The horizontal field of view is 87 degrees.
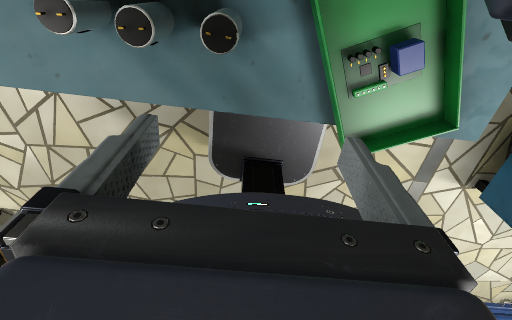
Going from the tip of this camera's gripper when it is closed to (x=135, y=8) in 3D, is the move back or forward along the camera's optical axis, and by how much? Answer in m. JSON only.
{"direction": "forward", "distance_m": 0.099}

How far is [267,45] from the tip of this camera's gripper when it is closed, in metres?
0.238

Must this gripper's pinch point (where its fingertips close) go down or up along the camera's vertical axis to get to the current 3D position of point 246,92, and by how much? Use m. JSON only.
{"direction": "up", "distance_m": 0.086}

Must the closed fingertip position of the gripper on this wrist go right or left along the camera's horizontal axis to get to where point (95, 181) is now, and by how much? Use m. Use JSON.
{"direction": "left", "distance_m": 0.057}

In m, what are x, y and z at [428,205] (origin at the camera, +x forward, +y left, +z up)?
(1.643, -1.056, -0.278)

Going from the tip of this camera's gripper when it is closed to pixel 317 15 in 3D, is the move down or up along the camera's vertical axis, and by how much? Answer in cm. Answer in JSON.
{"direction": "up", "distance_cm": 15.4}

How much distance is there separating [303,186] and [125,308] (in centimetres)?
155.2

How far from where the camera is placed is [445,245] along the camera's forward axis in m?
0.076

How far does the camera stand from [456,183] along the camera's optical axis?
1552 millimetres

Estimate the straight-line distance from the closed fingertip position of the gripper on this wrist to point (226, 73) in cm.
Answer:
24.2

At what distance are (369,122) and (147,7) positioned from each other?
331 millimetres

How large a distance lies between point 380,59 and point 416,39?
44mm

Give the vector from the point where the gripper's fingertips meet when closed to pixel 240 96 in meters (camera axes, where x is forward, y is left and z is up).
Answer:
(0.230, 0.020, 0.081)

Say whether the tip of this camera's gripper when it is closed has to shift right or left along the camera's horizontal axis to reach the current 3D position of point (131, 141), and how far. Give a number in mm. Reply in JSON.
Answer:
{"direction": "left", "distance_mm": 56}

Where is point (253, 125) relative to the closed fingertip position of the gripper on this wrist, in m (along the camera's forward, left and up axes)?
(0.921, 0.008, 0.127)

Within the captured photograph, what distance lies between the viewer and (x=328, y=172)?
4.966ft

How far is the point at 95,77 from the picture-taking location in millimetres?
379

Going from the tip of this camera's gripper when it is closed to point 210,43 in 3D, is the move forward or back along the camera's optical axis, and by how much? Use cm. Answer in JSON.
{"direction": "forward", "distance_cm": 11.5}

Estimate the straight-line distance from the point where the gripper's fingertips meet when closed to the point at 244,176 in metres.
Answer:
0.897

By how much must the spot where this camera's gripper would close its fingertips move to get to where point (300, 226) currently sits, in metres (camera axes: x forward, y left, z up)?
(-0.088, -0.015, -0.030)
